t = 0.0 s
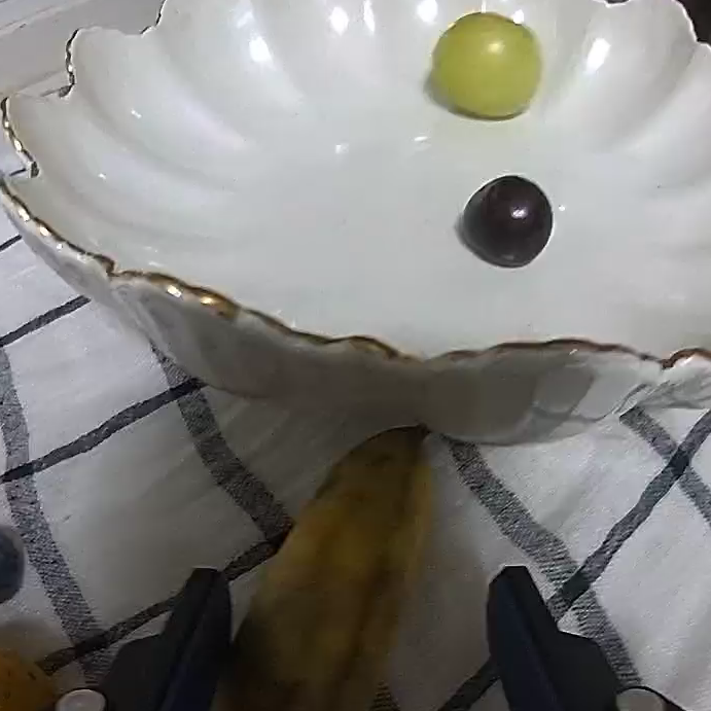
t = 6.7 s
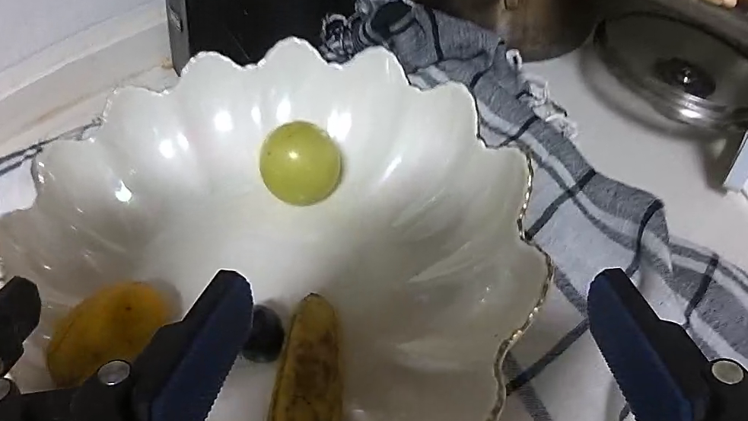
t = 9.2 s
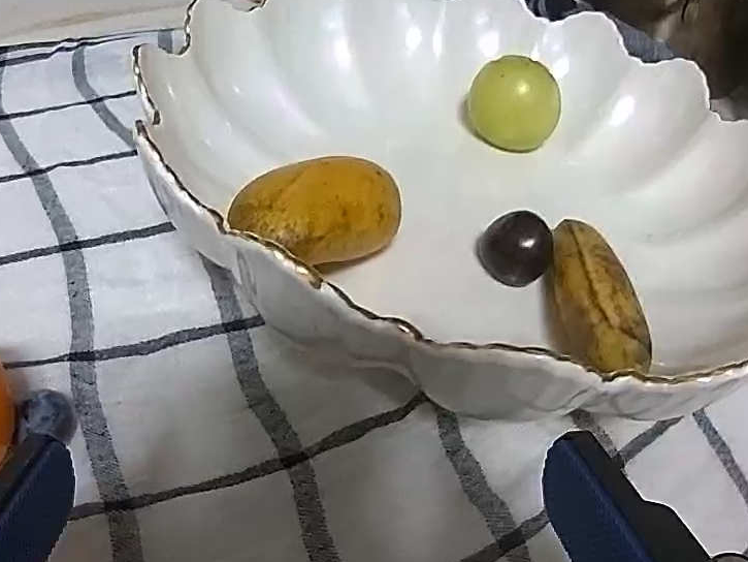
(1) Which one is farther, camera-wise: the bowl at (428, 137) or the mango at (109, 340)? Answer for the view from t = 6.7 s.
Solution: the bowl
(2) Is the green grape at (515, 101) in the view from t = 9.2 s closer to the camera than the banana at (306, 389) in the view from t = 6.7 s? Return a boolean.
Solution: false
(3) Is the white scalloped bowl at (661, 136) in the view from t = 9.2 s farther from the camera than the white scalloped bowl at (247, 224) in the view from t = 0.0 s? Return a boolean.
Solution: true
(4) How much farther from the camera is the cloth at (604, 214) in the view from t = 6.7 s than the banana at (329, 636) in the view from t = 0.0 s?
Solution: 16.3 centimetres
